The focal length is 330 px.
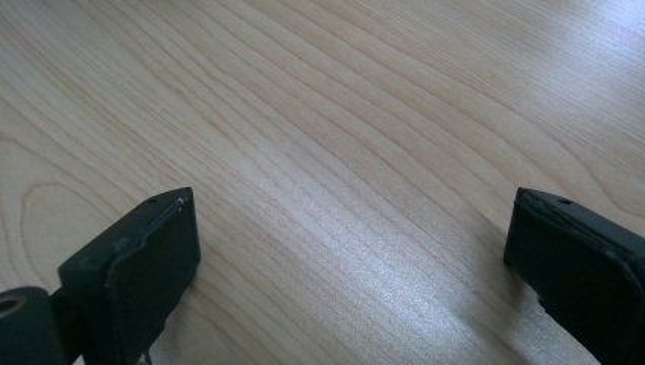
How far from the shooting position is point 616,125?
0.120 meters

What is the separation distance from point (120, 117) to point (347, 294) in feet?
0.340

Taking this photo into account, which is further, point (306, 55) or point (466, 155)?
point (306, 55)

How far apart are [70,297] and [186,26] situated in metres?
0.129

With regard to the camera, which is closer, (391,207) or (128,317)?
(128,317)

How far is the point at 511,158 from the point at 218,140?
10.3 centimetres

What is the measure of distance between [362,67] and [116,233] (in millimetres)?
106

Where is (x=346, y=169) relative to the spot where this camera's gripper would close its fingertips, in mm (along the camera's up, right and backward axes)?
(11, -1, 0)

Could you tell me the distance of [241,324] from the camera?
0.091 metres

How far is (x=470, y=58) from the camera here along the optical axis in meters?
0.136

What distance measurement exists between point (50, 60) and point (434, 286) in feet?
0.563

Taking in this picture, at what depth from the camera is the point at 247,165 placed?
11.3 centimetres

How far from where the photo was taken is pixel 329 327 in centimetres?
9.0

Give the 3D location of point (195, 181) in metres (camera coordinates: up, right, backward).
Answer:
(0.000, -0.042, -0.111)

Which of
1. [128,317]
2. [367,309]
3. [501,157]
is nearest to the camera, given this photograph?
[128,317]

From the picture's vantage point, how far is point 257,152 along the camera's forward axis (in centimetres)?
11.6

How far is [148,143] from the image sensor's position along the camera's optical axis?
0.118m

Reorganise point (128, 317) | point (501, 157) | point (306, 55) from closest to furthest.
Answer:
point (128, 317)
point (501, 157)
point (306, 55)

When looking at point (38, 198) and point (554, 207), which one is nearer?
point (554, 207)

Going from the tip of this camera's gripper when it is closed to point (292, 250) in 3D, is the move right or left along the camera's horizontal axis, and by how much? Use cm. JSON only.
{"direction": "left", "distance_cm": 1.8}

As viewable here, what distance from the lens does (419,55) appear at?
0.136 meters

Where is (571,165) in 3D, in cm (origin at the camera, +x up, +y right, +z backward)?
(0.6, 8.6, -11.3)

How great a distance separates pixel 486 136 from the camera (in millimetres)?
118

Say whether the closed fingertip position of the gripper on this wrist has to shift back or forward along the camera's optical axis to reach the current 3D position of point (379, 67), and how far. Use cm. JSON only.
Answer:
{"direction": "forward", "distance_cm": 2.1}

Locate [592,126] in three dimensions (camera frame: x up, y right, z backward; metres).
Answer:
(0.020, 0.099, -0.120)

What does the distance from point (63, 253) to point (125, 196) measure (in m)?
0.023

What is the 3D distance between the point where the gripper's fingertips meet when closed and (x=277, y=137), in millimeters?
34
